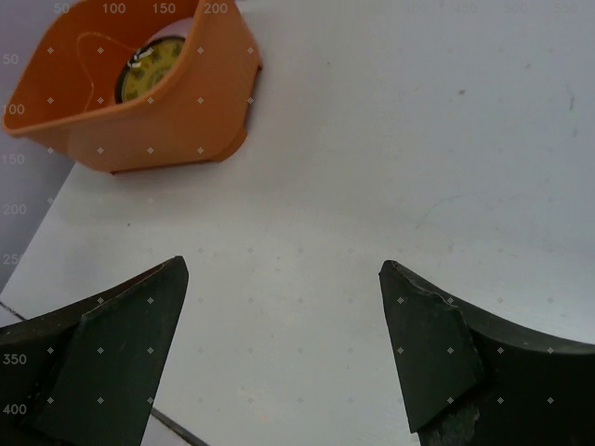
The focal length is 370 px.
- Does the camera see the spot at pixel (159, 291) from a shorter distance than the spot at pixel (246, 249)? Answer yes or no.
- Yes.
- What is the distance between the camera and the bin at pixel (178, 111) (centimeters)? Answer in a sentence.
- I'd say 44.8 cm.
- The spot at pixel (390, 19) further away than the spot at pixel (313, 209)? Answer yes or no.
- Yes.
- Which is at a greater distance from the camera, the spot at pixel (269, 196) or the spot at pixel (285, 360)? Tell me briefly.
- Looks like the spot at pixel (269, 196).
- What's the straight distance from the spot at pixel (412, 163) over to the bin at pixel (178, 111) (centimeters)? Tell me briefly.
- Looks like 29.2 cm.
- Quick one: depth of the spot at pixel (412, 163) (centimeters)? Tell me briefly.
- Close to 42.7 cm.
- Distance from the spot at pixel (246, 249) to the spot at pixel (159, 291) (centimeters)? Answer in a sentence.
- I'd say 36.0 cm.
